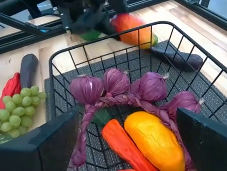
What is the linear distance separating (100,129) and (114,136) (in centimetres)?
5.2

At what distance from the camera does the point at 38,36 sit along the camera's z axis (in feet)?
1.696

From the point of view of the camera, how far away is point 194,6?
1.708 ft

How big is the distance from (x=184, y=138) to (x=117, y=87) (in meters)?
0.179

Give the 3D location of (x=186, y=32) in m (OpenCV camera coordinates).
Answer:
(0.220, -0.158, 0.460)

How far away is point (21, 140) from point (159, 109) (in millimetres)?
210

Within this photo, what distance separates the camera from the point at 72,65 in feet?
1.390

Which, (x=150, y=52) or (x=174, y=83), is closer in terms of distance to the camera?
(x=174, y=83)

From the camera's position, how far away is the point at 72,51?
46.7cm

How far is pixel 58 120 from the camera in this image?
82 millimetres

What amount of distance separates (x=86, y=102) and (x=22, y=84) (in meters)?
0.224

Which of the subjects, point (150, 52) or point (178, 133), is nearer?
point (178, 133)

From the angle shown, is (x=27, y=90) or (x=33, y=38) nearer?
(x=27, y=90)

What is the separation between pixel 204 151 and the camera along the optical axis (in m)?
0.078

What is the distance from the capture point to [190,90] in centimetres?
32.5

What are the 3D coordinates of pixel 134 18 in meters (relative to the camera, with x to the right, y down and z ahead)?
(0.050, -0.158, 0.367)

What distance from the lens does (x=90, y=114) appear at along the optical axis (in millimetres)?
233
